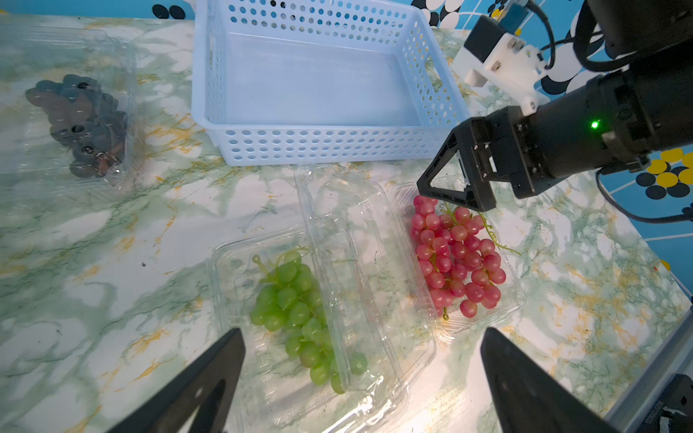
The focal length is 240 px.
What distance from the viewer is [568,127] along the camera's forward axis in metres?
0.166

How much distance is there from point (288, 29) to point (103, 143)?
0.313 m

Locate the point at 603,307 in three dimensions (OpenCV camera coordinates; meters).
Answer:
(0.388, 0.156, 0.383)

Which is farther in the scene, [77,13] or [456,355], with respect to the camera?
[77,13]

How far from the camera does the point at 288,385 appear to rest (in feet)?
0.779

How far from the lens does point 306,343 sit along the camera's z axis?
23.2 cm

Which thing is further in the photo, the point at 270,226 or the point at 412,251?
the point at 412,251

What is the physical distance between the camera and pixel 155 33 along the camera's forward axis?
35.3 cm

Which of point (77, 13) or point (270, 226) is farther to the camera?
point (77, 13)

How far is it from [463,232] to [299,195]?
0.211 metres

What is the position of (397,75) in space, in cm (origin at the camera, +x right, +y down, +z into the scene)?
(7.6, -22.8, 46.4)

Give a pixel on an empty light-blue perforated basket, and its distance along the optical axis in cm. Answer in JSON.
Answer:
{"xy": [329, 150], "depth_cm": 32.0}

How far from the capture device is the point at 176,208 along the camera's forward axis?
0.271 meters

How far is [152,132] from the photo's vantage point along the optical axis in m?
0.296

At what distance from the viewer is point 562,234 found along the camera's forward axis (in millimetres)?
424

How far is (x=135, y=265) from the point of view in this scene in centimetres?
24.0

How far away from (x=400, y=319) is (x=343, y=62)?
15.93 inches

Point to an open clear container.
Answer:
(473, 325)

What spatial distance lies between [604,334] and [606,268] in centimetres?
11.6
